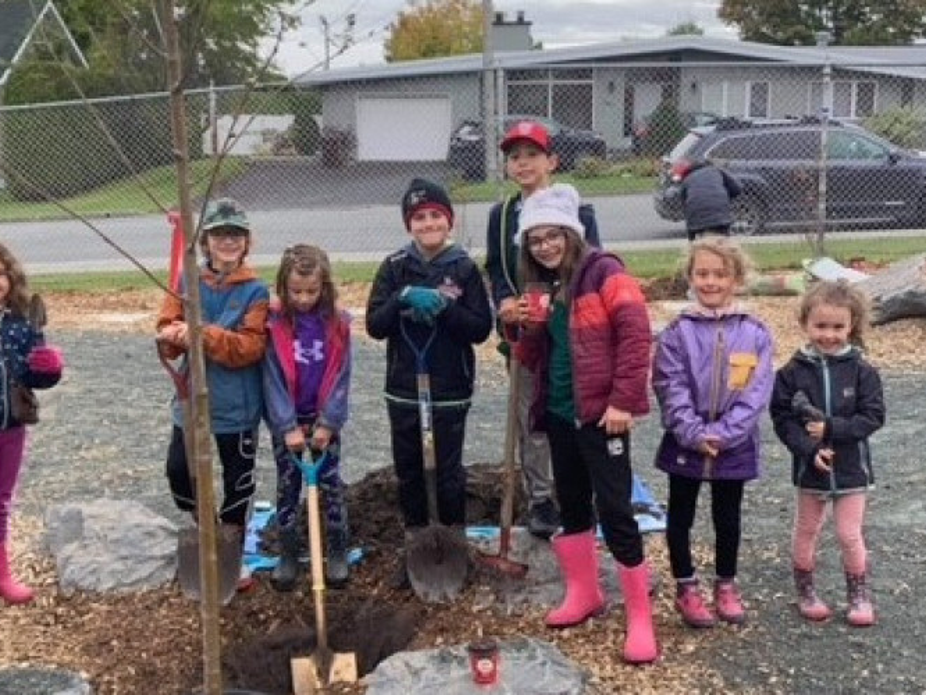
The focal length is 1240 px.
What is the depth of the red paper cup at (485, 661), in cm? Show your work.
Endpoints: (480, 638), (487, 685)
True span ≈ 14.7 cm
Apparent span = √((487 - 480)² + (685 - 638)²) = 48 px
Distance from the camera = focal length × true span / apparent span = 1240 × 14.7 / 48 = 379.8 cm
